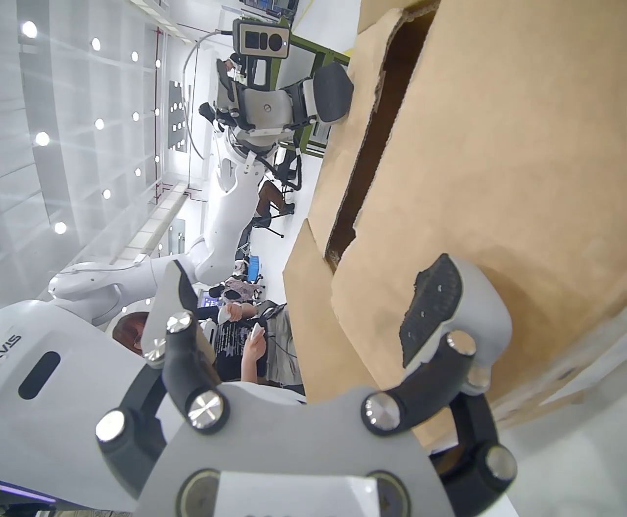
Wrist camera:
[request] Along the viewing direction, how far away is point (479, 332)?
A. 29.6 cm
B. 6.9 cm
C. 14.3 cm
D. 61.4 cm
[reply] B.
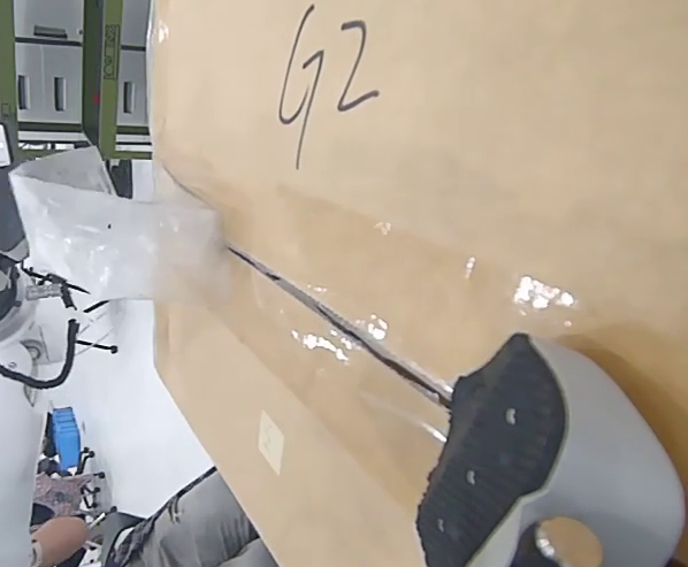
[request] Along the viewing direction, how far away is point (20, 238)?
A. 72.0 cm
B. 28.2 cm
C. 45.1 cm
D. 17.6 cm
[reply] B.
